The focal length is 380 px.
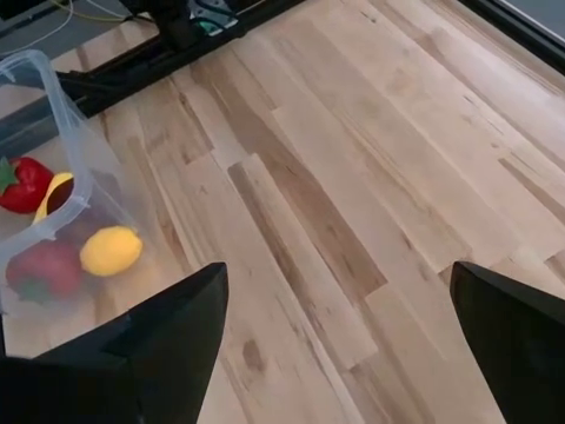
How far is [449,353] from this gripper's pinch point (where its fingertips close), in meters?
0.28

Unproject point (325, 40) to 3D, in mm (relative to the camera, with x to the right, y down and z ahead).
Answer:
(64, -253, 559)

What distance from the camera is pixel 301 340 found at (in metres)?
0.37

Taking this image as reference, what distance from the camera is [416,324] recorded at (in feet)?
1.16

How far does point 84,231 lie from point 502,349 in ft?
1.32

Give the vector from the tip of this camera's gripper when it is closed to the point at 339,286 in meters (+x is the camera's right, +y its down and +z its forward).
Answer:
(0.040, 0.058, 0.280)

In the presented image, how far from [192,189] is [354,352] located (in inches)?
11.00

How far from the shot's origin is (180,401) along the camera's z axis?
0.255 ft

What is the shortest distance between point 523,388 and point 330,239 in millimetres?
341

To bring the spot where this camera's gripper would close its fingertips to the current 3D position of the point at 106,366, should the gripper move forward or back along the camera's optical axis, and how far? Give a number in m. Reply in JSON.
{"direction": "back", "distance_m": 0.052}

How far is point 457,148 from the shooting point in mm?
425

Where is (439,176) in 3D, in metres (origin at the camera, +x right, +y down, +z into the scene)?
(0.176, -0.040, 0.416)

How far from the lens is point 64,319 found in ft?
1.49

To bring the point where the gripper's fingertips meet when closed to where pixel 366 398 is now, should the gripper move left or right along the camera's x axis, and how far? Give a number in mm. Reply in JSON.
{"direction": "right", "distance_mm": 57}

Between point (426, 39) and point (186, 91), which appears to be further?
point (186, 91)

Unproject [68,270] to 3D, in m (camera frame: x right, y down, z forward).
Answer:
(-0.225, 0.062, 0.420)

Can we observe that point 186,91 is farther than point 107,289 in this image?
Yes

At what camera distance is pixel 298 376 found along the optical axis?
1.181ft

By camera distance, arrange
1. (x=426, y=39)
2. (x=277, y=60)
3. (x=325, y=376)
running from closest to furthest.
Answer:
(x=325, y=376) < (x=426, y=39) < (x=277, y=60)

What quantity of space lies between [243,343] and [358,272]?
13.7cm

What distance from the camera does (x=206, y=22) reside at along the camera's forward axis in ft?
1.97

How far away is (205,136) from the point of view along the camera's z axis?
1.739 ft

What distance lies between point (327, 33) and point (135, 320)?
0.58 meters

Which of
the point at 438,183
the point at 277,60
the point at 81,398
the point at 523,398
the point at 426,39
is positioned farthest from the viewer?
the point at 277,60

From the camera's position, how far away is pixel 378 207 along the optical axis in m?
0.42

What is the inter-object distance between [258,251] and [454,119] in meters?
0.28

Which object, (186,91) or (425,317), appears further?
(186,91)
